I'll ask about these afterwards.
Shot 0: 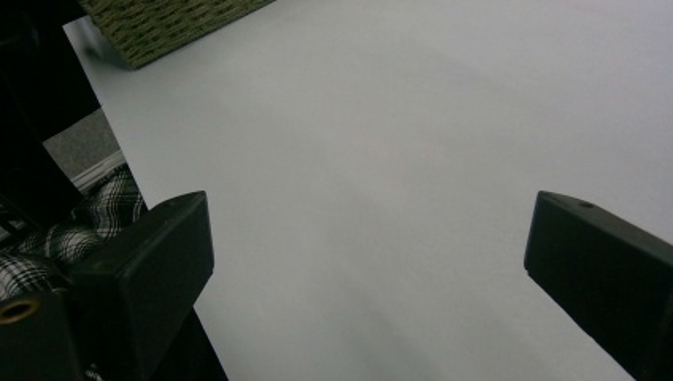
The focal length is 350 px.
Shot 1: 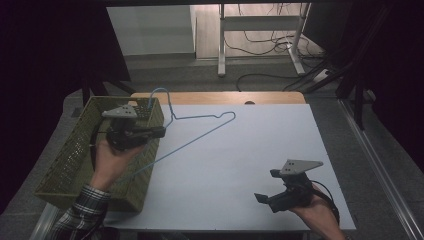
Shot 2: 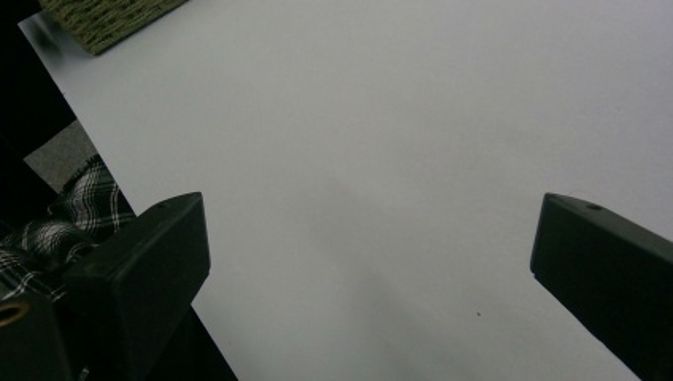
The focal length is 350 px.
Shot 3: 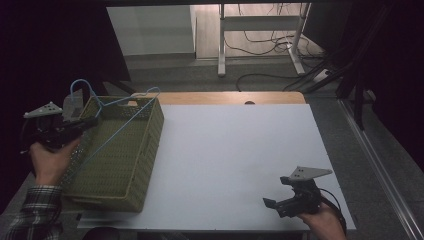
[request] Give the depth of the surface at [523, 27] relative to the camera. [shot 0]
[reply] About 30.6 cm.
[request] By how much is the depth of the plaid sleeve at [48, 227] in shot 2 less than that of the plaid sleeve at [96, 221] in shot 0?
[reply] 5.5 cm.
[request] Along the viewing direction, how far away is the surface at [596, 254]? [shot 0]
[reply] About 7.5 cm.
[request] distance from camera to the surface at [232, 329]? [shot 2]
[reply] About 18.6 cm.
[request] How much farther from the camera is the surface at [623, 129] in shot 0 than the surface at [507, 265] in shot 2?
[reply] 6.1 cm.
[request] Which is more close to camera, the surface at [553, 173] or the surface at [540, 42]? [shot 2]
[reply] The surface at [553, 173].
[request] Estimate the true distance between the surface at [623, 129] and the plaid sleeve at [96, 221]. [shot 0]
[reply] About 47.5 cm.
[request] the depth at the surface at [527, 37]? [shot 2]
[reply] About 25.0 cm.
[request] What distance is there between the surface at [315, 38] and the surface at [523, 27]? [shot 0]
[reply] About 19.2 cm.
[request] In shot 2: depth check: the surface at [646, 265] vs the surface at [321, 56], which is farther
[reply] The surface at [321, 56].
